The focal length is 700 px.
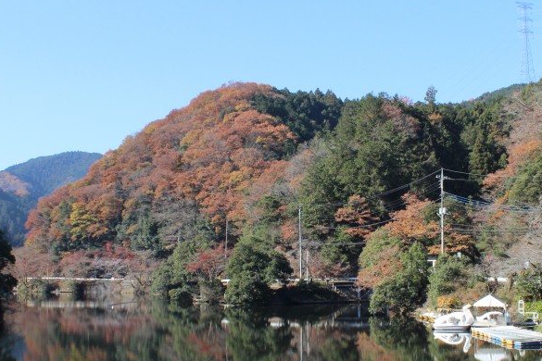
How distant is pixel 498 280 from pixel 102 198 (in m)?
43.5

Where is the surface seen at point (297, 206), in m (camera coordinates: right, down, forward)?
(1.97, 1.93, 50.75)

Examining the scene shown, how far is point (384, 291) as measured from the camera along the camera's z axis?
129 feet

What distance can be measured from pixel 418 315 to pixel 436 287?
9.50 ft

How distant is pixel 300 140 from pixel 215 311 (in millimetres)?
27617

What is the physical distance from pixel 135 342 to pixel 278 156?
119 ft

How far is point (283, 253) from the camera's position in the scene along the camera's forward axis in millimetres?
48776

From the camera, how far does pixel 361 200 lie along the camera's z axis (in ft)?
159

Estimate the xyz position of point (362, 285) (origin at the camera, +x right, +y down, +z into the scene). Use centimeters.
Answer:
(581, 667, 4372)

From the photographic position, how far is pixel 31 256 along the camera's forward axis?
218 ft

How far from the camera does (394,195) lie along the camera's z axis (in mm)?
50379

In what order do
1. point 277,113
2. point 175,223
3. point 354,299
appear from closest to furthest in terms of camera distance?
point 354,299 < point 175,223 < point 277,113

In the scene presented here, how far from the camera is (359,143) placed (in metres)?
55.5

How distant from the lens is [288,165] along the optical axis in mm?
59831

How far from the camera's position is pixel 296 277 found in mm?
49821

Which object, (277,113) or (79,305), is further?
(277,113)

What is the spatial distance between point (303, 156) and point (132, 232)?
1777 cm

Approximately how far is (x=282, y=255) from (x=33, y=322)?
52.2 ft

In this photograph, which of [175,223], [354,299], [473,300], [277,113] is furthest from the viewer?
[277,113]

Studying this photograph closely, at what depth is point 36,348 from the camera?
98.1 feet

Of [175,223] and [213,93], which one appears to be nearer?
[175,223]

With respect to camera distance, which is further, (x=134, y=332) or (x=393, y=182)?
(x=393, y=182)

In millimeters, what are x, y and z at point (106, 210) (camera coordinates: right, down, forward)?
(-15562, 2890, 67895)
